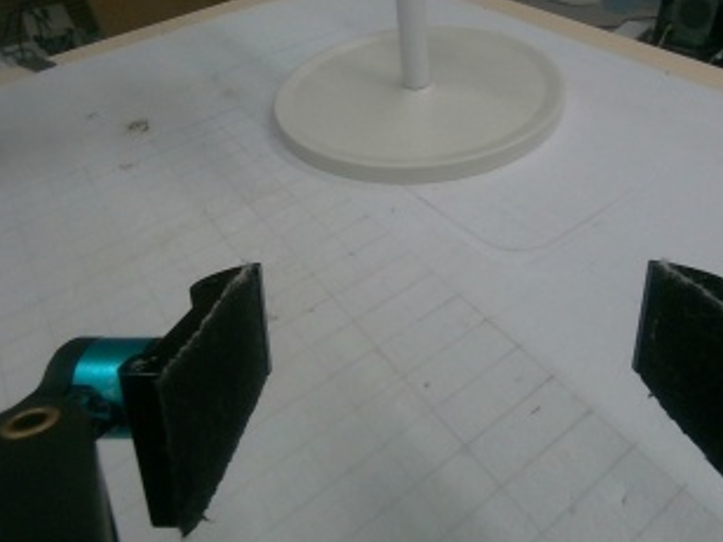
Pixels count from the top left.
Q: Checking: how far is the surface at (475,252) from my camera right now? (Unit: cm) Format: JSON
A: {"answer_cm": 25.8}
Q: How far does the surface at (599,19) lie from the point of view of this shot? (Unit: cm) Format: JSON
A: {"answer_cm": 193.9}
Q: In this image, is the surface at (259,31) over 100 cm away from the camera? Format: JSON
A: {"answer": false}
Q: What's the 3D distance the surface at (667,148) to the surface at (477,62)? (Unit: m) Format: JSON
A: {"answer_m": 0.154}
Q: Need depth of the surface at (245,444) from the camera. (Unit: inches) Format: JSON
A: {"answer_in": 8.0}
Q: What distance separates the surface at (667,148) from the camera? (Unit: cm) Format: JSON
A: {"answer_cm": 29.7}
